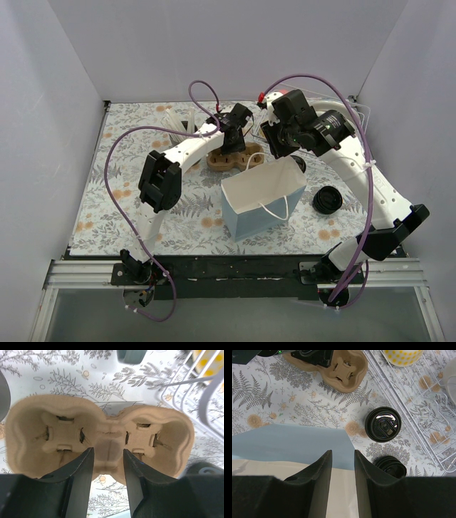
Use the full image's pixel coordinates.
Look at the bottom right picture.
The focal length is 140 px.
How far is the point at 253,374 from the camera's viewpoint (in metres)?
0.38

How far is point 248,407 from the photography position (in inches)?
15.47

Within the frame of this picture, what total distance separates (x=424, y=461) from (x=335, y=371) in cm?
41.2

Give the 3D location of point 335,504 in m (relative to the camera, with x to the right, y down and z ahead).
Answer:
(-0.031, 0.236, 0.469)

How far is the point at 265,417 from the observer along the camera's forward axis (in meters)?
0.40

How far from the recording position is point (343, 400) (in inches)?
16.19

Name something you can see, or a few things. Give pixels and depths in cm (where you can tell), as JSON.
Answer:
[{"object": "black lidded takeout coffee cup", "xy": [382, 424], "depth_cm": 32.6}, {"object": "white wire rack", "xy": [414, 402]}, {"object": "yellow dotted cup", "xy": [402, 355], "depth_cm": 34.8}]

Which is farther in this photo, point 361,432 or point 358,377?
point 361,432

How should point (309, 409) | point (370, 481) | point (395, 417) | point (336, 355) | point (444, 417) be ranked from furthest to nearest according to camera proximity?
1. point (444, 417)
2. point (309, 409)
3. point (336, 355)
4. point (395, 417)
5. point (370, 481)

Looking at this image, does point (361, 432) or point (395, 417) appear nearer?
point (395, 417)

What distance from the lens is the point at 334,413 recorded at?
41.6cm

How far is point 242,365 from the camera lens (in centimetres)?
37.1

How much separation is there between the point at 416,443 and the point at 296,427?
0.39 meters

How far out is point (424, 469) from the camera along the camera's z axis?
18.80 inches

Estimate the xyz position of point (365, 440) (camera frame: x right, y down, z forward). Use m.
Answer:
(0.070, 0.016, 0.441)

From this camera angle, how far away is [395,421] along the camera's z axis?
0.33m

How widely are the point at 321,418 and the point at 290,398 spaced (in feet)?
0.35

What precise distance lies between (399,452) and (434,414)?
16.6 cm
